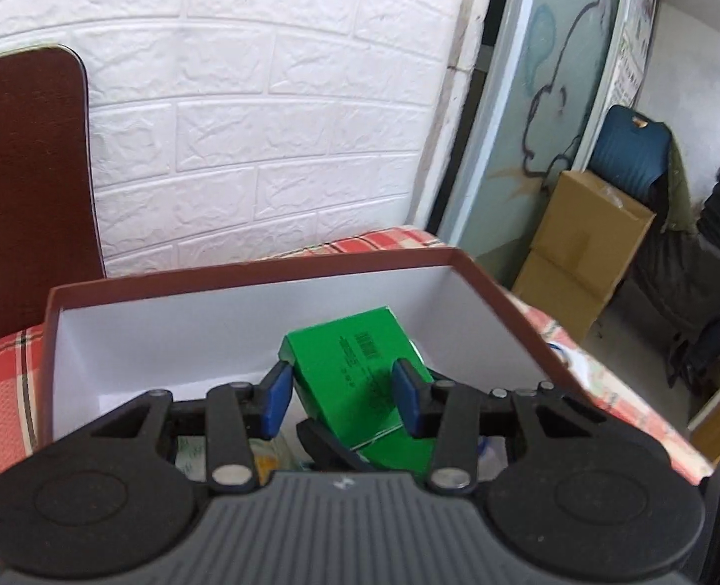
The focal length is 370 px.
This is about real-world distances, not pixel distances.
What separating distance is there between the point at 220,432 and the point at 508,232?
42.00 inches

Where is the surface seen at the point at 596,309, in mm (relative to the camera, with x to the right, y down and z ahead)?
(765, 60, 1023)

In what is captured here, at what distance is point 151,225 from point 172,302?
18.0 centimetres

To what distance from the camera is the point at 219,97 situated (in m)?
0.292

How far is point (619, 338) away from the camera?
1.335 metres

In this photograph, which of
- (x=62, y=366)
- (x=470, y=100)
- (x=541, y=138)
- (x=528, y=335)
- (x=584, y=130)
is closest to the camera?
(x=62, y=366)

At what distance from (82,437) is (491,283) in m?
0.258

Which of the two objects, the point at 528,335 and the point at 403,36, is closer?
the point at 528,335

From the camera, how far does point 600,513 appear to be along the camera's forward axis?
0.151 ft

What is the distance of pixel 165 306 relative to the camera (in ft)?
0.613

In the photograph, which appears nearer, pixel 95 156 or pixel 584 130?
pixel 95 156

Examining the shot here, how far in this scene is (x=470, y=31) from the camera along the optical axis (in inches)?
17.06

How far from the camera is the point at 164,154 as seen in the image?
288mm

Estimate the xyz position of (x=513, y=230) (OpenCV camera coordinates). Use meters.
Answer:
(0.461, -0.182, 1.032)

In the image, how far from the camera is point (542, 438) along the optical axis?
7.0 cm

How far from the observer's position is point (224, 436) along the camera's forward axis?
0.072m

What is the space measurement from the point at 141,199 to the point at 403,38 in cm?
36.7
